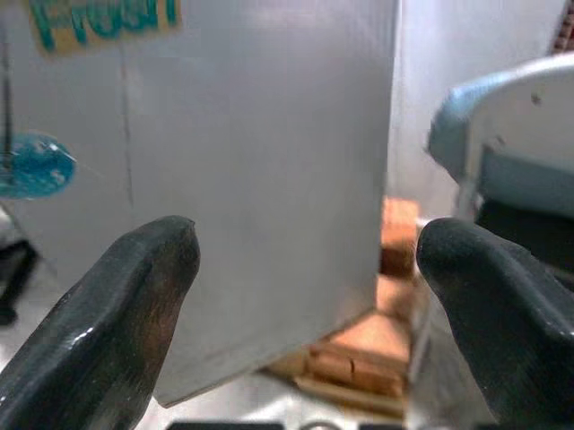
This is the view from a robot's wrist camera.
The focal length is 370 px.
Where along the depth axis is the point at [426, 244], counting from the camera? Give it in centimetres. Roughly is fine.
10 cm

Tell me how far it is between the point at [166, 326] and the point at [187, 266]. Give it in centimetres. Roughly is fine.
2 cm

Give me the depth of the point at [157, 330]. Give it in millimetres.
76 mm

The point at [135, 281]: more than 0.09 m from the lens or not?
No

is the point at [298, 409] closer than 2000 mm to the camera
Yes

